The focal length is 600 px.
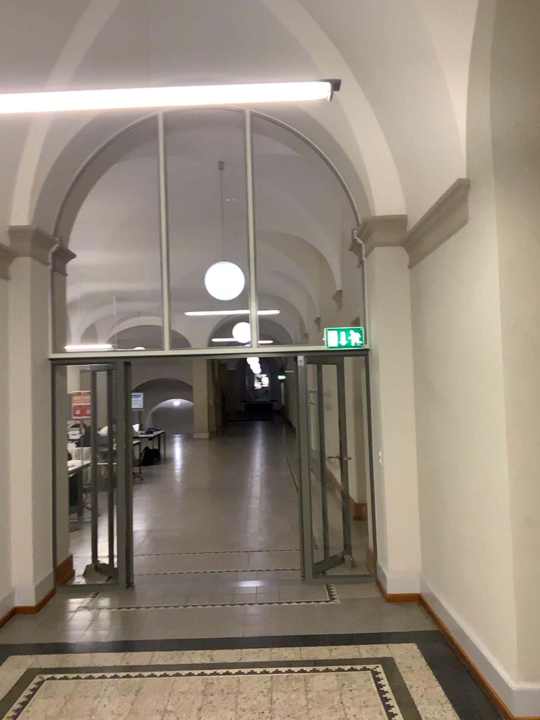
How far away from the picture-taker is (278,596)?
4945mm

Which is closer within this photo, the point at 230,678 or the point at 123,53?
the point at 230,678

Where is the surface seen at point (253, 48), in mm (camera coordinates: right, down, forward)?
(-124, -2396, 4699)

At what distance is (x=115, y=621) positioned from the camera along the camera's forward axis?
180 inches

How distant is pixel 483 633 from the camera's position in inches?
138

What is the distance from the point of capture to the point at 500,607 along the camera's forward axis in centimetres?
324

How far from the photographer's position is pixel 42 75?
4.74 m

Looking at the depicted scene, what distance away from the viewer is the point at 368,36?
414 cm

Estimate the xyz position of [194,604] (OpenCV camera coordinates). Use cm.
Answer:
(-60, 204, 482)

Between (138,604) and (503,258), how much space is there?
383 cm

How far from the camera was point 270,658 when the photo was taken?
3.93 metres

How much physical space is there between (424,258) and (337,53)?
5.65 feet

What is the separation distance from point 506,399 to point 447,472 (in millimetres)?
1368

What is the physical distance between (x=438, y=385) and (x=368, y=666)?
198cm

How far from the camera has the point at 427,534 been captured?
493cm

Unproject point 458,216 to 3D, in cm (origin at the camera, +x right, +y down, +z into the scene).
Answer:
(125, -89, 393)

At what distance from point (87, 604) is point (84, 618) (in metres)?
0.27

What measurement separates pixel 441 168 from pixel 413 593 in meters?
3.32

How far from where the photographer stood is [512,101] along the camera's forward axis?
3238 millimetres
